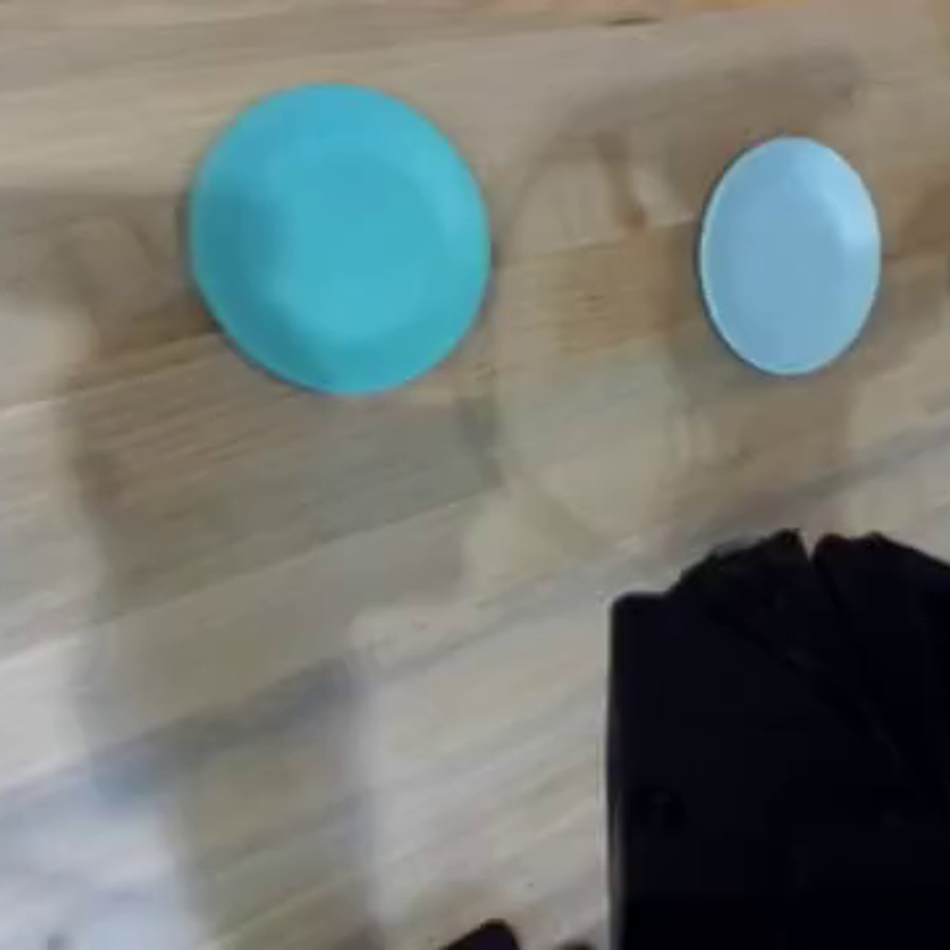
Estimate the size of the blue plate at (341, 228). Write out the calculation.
Physical size ~ 11.4 cm
Edge pixels: (340, 88), (340, 391)
Size in the image = 391 - 88 = 303 px
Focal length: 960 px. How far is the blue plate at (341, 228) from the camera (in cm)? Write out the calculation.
Depth = focal length * physical size / size in the image = 960 * 11.4 / 303 = 36.1 cm
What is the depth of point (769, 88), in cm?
46.6
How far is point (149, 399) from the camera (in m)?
0.349
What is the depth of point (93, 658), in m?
0.350
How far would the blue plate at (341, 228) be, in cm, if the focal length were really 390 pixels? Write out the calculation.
Depth = focal length * physical size / size in the image = 390 * 11.4 / 303 = 14.7 cm
